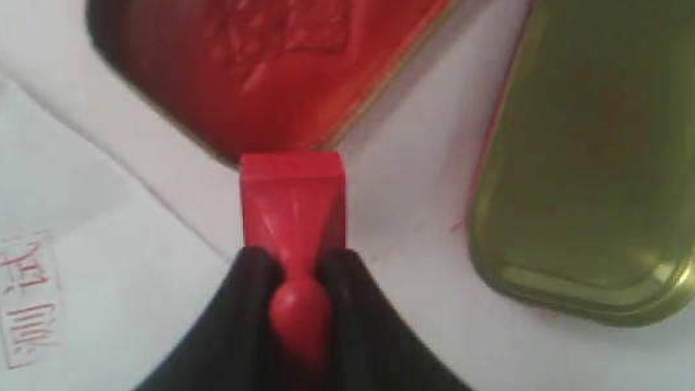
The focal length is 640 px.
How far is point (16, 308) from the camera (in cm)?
19.9
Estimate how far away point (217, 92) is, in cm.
19.0
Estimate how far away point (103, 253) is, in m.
0.201
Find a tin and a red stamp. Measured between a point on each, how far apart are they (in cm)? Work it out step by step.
Tin: at (589, 213), depth ≈ 21.2 cm
Red stamp: at (20, 265), depth ≈ 19.8 cm
Difference across the image ≈ 18.2 cm
Depth difference = 21.2 - 19.8 = 1.4 cm
Distance = √(difference across the image² + depth difference²) = √(18.2² + 1.4²) = 18.3 cm
